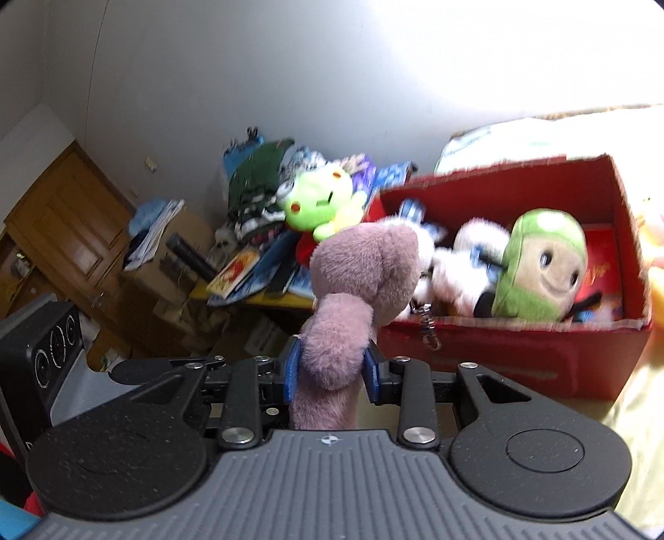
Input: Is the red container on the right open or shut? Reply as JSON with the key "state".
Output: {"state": "open"}
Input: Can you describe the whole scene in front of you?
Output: This is a cluttered room with pale walls and a brown wooden door at the left. A fluffy soft toy is between my gripper jaws, and more soft toys are in a red box on the right. Behind them, a small table is piled with cloth and other odds and ends.
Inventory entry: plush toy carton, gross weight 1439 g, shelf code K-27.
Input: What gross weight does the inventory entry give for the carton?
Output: 1439 g
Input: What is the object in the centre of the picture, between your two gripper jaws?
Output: It is a fluffy, dusty-pink soft toy.
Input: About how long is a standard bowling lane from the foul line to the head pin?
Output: About 18.3 metres (60 feet)
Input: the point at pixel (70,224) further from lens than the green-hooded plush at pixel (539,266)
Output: Yes.
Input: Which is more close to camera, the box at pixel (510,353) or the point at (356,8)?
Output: box at pixel (510,353)
